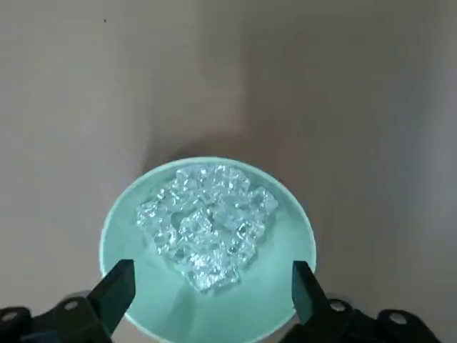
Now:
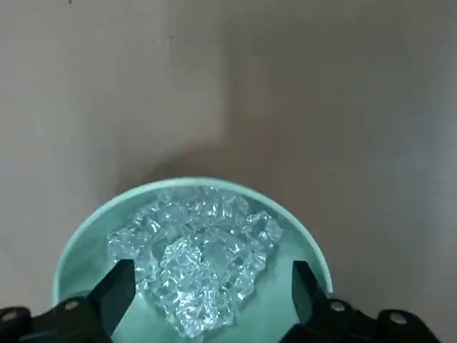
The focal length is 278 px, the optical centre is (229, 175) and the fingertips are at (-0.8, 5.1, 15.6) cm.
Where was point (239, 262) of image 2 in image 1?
[243, 230]
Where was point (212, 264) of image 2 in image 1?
[221, 232]
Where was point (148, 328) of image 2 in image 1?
[167, 286]
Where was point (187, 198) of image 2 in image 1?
[201, 175]
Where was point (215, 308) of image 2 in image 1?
[223, 269]
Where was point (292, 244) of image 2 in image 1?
[286, 215]
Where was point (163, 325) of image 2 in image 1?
[180, 283]
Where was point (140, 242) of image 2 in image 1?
[162, 213]
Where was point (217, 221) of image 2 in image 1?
[227, 195]
